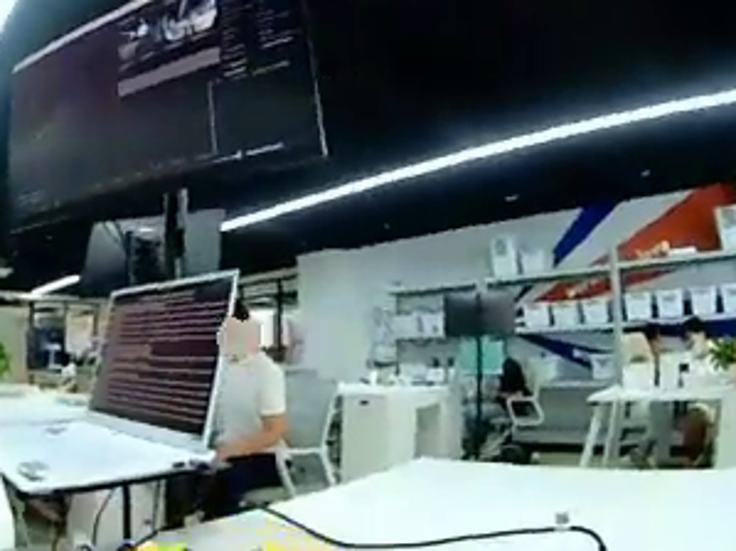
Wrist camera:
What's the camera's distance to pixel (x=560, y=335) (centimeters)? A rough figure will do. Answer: Close to 500 centimeters.
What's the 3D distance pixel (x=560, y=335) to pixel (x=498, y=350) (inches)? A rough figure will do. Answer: About 52 inches apart.
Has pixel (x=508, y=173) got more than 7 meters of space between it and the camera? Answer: No
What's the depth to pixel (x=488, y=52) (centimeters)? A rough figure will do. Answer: 318 centimeters, roughly.
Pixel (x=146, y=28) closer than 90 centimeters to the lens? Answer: Yes
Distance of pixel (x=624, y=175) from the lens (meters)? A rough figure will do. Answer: Pixel (x=624, y=175) sits about 4.84 meters away.
